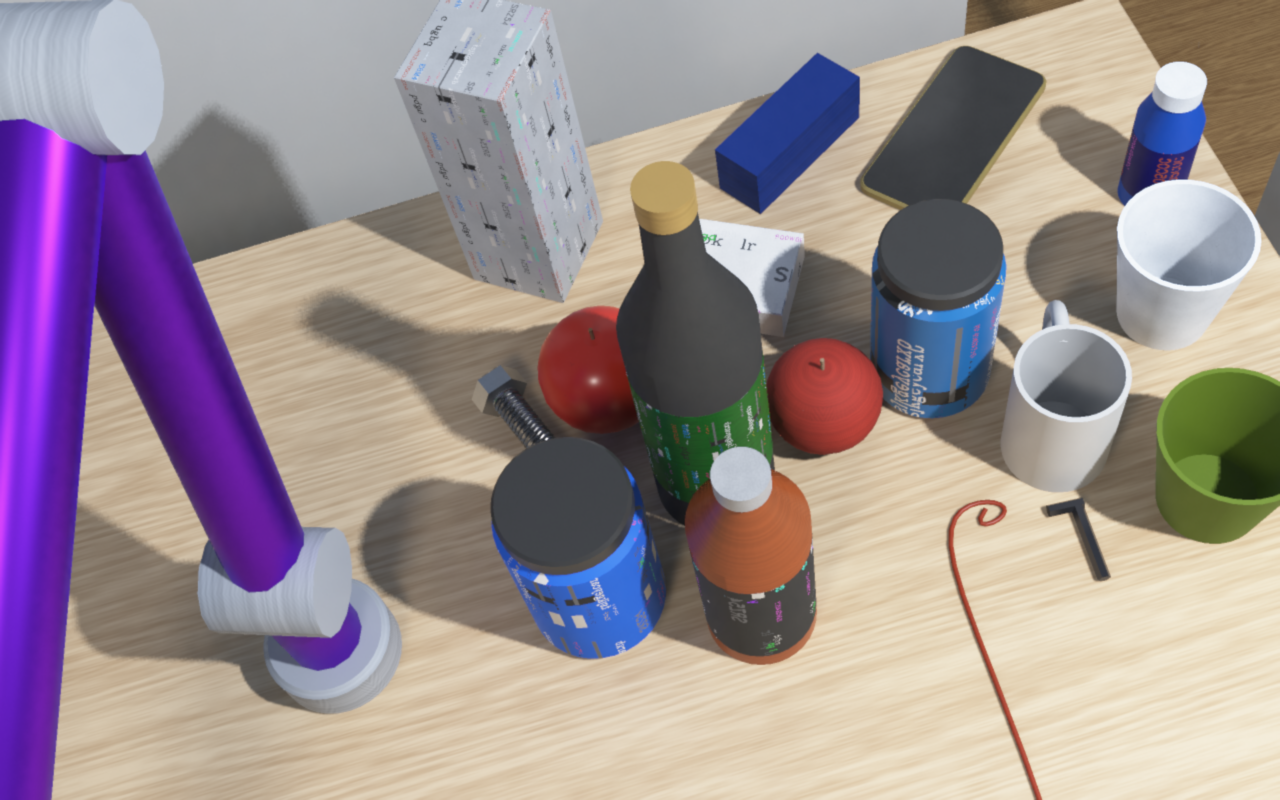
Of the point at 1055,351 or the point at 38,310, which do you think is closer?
the point at 38,310

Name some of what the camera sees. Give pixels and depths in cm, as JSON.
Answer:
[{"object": "hex key", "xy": [1084, 532], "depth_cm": 87.2}, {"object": "bottle", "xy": [753, 558], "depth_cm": 74.5}]

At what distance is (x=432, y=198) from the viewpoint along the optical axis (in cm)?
107.3

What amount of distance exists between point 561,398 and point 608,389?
32 millimetres

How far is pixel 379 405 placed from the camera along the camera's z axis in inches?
38.94

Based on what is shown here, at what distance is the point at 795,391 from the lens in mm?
881

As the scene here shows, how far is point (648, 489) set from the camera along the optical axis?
0.93 meters

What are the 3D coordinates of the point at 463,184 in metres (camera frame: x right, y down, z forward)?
(-0.112, -0.137, 0.925)

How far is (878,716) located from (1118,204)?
0.40 m

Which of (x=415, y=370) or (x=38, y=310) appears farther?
(x=415, y=370)

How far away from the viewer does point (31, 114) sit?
54.9 centimetres

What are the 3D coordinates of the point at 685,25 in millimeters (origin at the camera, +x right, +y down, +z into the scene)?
(43, -356, 1384)

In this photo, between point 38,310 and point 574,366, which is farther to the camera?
point 574,366

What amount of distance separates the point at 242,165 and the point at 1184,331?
34.67 inches

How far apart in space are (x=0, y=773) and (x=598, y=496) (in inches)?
12.72

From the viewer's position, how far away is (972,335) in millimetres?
846

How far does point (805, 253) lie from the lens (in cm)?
100.7

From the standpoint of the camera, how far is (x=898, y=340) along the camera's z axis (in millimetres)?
861
